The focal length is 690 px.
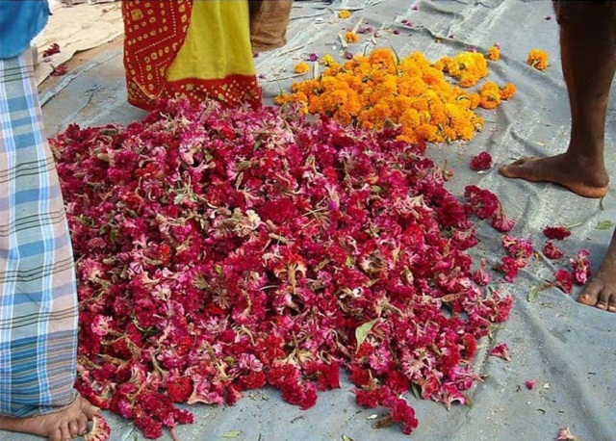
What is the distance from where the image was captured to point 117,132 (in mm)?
3145

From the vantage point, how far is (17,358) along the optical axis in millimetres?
2037

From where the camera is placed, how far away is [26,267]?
2.01 m

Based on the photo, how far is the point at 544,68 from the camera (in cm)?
451

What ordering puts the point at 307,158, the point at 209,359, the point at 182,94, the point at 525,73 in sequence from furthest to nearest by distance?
the point at 525,73, the point at 182,94, the point at 307,158, the point at 209,359

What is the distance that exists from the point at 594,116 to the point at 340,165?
1197 mm

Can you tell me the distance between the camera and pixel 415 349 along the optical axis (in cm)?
233

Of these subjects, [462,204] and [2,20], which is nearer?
[2,20]

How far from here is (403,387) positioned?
7.46 feet

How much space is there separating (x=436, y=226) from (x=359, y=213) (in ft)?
1.25

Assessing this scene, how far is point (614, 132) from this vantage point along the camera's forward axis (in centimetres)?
383

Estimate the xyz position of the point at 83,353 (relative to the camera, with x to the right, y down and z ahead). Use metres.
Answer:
(-0.77, 0.46, 2.36)

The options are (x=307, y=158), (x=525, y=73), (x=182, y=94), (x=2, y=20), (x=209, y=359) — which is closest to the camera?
(x=2, y=20)

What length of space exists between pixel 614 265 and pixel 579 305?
0.73ft

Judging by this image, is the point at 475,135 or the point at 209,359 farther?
the point at 475,135

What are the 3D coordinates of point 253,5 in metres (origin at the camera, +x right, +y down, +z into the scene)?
(-0.28, -1.10, 3.51)

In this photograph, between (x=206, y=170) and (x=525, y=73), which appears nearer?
(x=206, y=170)

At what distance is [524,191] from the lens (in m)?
3.35

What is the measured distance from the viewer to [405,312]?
2.46m

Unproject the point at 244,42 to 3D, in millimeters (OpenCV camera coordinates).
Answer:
(-309, -871, 3373)

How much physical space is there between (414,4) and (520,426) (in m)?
3.92

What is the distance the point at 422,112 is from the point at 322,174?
117 cm

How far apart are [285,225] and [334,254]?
215 millimetres
